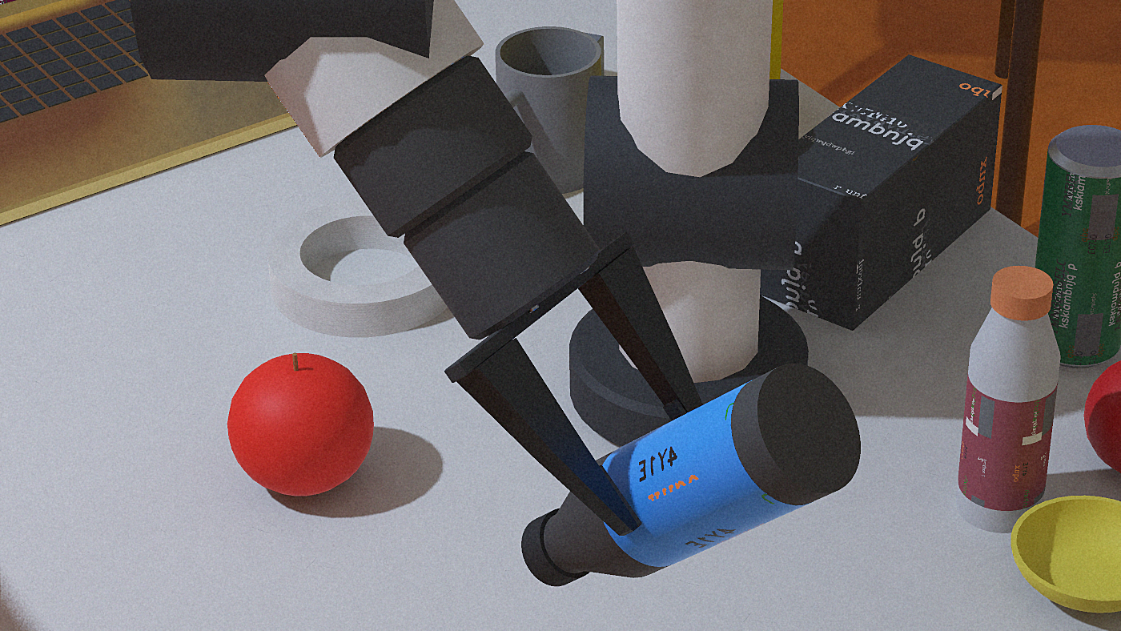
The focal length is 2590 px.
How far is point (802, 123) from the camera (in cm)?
170.5
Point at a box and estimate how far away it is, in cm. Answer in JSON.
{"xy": [888, 188], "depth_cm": 148.0}
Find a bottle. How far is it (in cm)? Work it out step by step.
Position in the image: (707, 478)
Edges: (659, 428), (717, 544)
Apparent size = √((717 − 659)² + (544 − 428)²) = 130 px
Real size ≈ 4.9 cm
Depth = focal length × real size / apparent size = 2590 × 4.9 / 130 = 97.6 cm
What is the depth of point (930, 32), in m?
3.083
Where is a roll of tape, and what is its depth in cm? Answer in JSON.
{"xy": [340, 300], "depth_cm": 149.8}
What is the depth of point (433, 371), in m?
1.480
